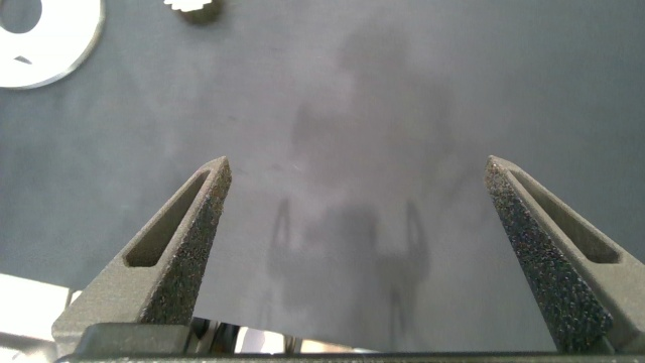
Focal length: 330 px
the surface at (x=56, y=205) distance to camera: 0.28 m
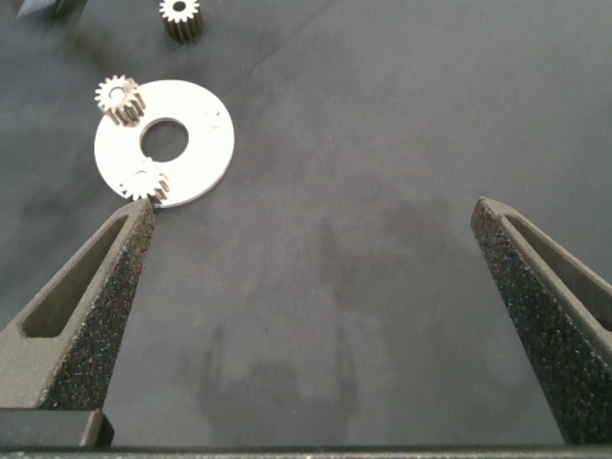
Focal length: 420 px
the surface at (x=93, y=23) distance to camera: 0.44 m
